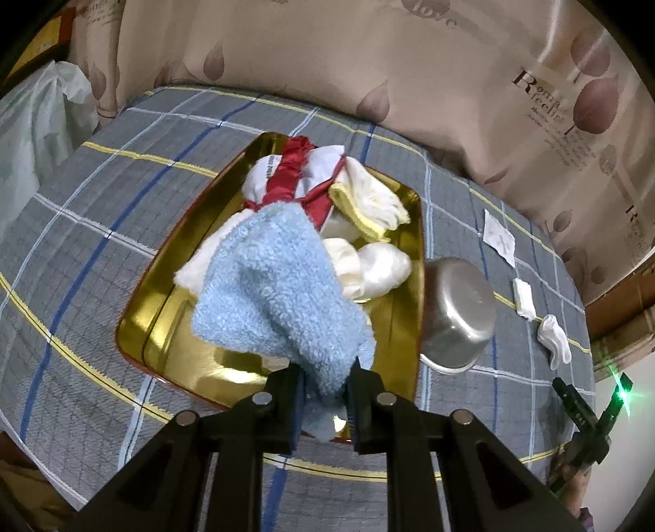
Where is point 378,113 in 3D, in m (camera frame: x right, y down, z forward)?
(0.094, -0.283, 0.346)

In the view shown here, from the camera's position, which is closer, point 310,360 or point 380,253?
point 310,360

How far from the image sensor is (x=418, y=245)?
0.671 ft

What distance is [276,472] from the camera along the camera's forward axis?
0.423ft

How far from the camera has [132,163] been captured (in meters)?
0.21

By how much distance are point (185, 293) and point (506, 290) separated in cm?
39.5

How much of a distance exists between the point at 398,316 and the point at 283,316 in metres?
0.13

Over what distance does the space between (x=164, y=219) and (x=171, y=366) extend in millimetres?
130

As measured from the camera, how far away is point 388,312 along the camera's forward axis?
21.0 centimetres

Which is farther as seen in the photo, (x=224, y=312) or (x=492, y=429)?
(x=492, y=429)

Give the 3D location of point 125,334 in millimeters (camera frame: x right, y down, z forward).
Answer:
(-110, 29, 106)

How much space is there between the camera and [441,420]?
67mm

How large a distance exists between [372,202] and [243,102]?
0.32m

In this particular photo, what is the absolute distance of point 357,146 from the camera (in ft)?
1.10

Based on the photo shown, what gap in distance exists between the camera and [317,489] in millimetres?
129

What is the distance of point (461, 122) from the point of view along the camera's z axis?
1.042 ft

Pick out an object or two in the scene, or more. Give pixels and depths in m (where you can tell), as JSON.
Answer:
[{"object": "gold tray", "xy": [160, 303], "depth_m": 0.148}, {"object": "fluffy light-blue cloth", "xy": [274, 287], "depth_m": 0.088}, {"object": "plastic bag", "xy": [29, 123]}, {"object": "yellow-edged cloth", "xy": [369, 201], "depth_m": 0.193}, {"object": "upturned steel bowl", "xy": [459, 311], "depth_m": 0.190}]

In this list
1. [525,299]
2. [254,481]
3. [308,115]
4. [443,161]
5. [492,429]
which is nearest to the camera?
[254,481]
